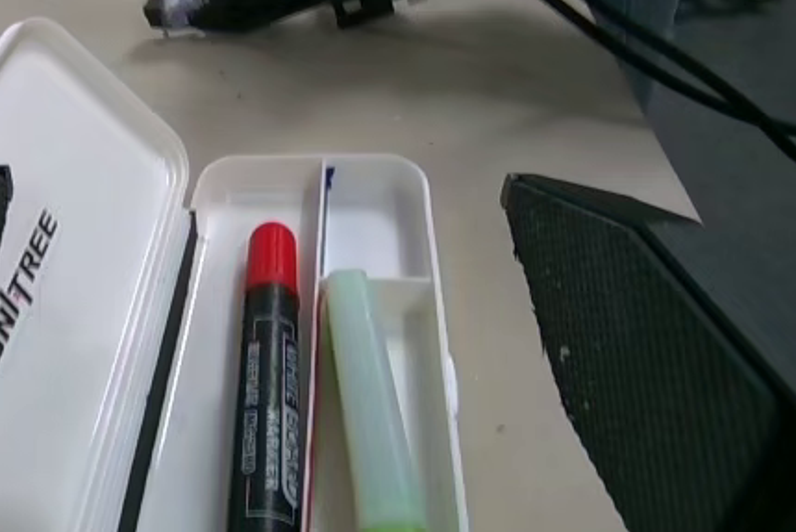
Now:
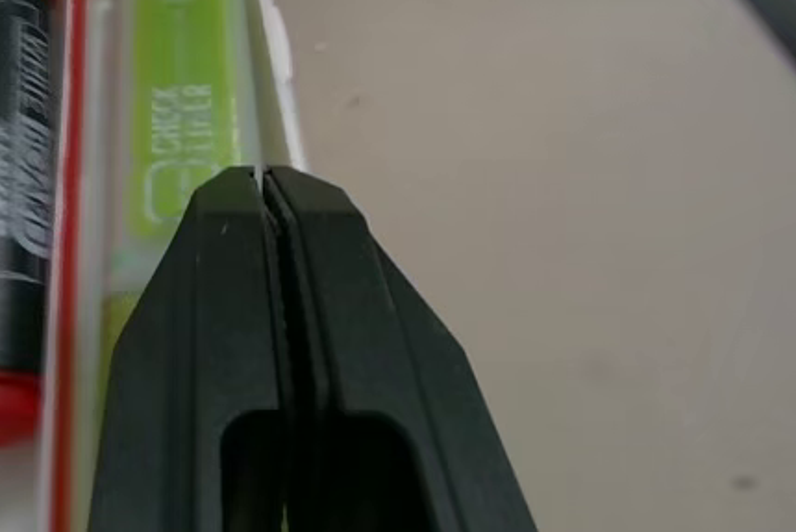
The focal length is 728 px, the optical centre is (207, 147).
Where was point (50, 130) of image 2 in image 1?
[299, 416]
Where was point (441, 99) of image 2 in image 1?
[560, 439]
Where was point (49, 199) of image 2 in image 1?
[298, 467]
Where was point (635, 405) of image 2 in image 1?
out of view
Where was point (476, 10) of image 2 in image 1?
hidden
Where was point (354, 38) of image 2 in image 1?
[502, 378]
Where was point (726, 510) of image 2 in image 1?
out of view
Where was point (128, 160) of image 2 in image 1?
[353, 454]
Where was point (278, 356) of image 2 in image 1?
out of view
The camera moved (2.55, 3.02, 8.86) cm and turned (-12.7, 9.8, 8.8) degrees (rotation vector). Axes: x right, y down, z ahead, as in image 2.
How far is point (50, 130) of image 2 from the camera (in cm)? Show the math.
In image 1: (299, 416)
Lens distortion: small
With the camera's turn undone = (299, 416) rotated by (12.7, -9.8, -8.8) degrees = (198, 236)
Disparity in x = 198 - 50 = 148 px
Pixels from centre = 198 - 207 = -9 px
Depth = (focal length · move right - pixels from centre · move ahead) / disparity = (728 · 2.55 - (-9) · 8.86) / 148 = (1856.4 - (-79.74)) / 148 = 1936.14 / 148 = 13.1 cm
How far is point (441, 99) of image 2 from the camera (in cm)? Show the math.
In image 1: (560, 439)
Lens distortion: small
With the camera's turn undone = (560, 439) rotated by (12.7, -9.8, -8.8) degrees = (427, 211)
Disparity in y = 211 - 99 = 112 px
Pixels from centre = 211 - 147 = 64 px
Depth = (focal length · move down - pixels from centre · move ahead) / disparity = (728 · 3.02 - 64 · 8.86) / 112 = (2198.56 - 567.04) / 112 = 1631.52 / 112 = 14.6 cm
